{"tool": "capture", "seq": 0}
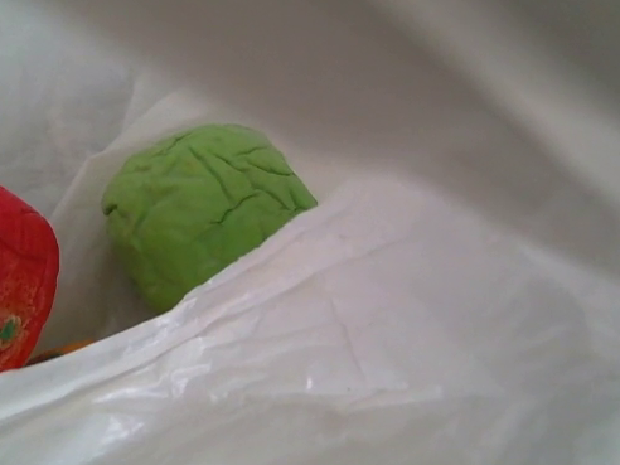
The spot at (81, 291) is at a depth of 17.0 centimeters.
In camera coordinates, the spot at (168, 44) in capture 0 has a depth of 22.7 centimeters.
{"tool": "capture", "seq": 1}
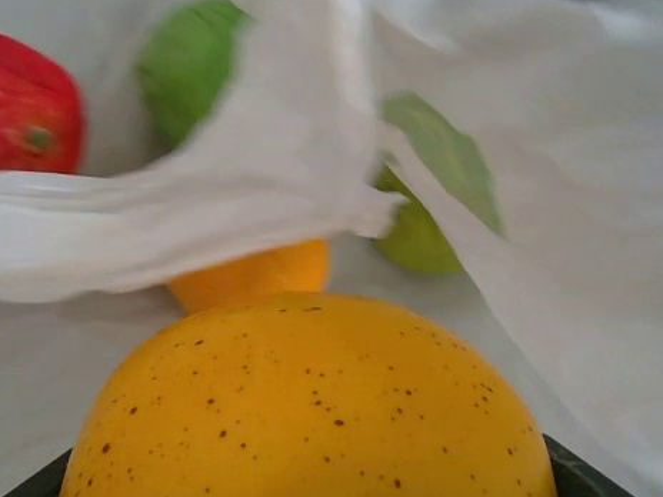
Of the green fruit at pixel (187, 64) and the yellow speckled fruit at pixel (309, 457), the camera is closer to the yellow speckled fruit.
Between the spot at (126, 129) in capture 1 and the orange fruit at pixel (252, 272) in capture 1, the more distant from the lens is the spot at (126, 129) in capture 1.
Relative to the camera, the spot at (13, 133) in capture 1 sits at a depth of 16.7 centimeters.
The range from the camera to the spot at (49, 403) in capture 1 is 18.8 centimeters.
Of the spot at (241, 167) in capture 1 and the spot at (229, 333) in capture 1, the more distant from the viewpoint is the spot at (241, 167) in capture 1.
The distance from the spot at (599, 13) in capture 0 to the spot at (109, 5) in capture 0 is 34.3 centimeters.
